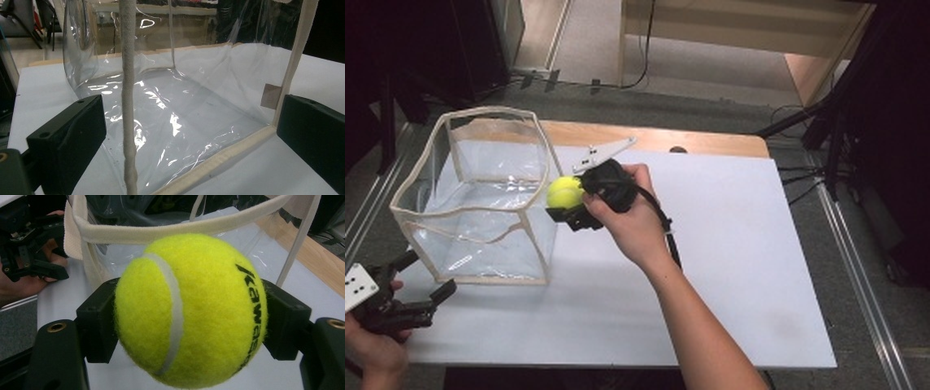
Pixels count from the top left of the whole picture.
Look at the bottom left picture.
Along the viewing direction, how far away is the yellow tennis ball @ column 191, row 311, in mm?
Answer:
~48 millimetres
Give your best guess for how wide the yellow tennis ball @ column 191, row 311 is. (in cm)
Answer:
~5.2 centimetres
